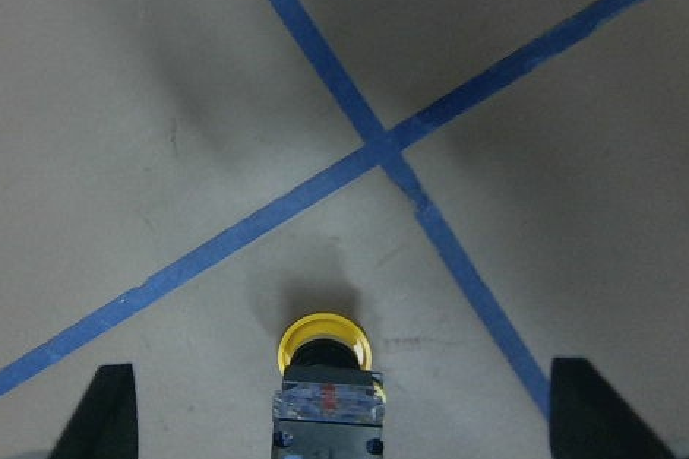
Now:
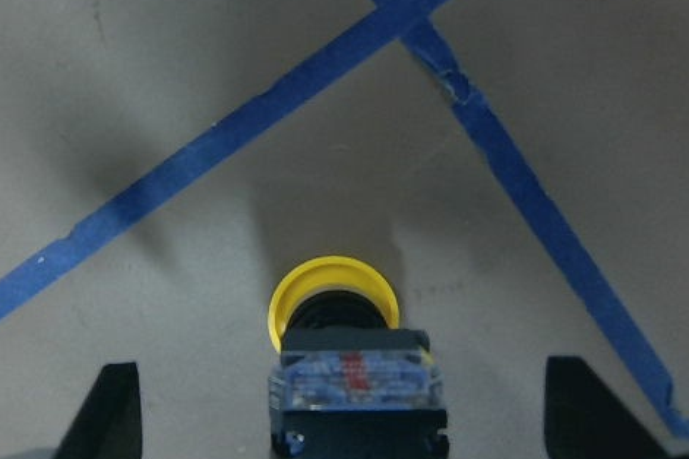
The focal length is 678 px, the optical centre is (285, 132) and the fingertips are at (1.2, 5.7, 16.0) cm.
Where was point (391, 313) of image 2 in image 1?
[365, 357]
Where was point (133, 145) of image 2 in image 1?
[192, 227]
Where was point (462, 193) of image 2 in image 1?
[421, 275]
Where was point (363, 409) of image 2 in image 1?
[330, 421]
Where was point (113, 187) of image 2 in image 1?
[175, 254]
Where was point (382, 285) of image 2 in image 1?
[360, 336]
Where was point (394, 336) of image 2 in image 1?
[358, 376]
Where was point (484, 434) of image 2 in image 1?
[432, 450]
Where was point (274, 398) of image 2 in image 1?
[275, 410]
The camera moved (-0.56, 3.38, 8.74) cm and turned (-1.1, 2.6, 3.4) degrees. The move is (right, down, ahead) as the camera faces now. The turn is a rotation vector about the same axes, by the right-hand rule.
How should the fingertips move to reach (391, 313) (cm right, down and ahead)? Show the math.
Same point in image 1: (365, 357)
Lens distortion: small
With the camera's turn undone = (365, 357) rotated by (1.1, -2.6, -3.4) degrees = (346, 337)
Shift in x = 346 − 391 = -45 px
Pixels from centre = 346 − 285 = 61 px
Depth = (focal length × move right − pixels from centre × move ahead) ÷ shift = (678 × (-0.56) − 61 × 8.74) ÷ (-45) = (-379.68 − 533.14) ÷ (-45) = -912.82 ÷ (-45) = 20.3 cm
Right of the camera = (x − centre x) × depth ÷ focal length = (391 − 285) × 20.3 ÷ 678 = 3.2 cm
Down from the camera = (y − centre y) × depth ÷ focal length = (313 − 132) × 20.3 ÷ 678 = 5.4 cm
From the fingertips = (right, down, depth) − fingertips = (3.2, 5.4, 20.3) − (1.2, 5.7, 16.0) = (2.0, -0.3, 4.3) cm
Would the fingertips close on that exact spot? no
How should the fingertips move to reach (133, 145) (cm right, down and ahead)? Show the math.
Same point in image 1: (192, 227)
Lens distortion: small
With the camera's turn undone = (192, 227) rotated by (1.1, -2.6, -3.4) degrees = (166, 221)
Shift in y = 221 − 145 = 76 px
Pixels from centre = 221 − 132 = 89 px
Depth = (focal length × move down − pixels from centre × move ahead) ÷ shift = (678 × 3.38 − 89 × 8.74) ÷ 76 = (2291.64 − 777.86) ÷ 76 = 1513.78 ÷ 76 = 19.9 cm
Right of the camera = (x − centre x) × depth ÷ focal length = (133 − 285) × 19.9 ÷ 678 = -4.5 cm
Down from the camera = (y − centre y) × depth ÷ focal length = (145 − 132) × 19.9 ÷ 678 = 0.4 cm
From the fingertips = (right, down, depth) − fingertips = (-4.5, 0.4, 19.9) − (1.2, 5.7, 16.0) = (-5.7, -5.3, 3.9) cm
Would the fingertips close on that exact spot? no
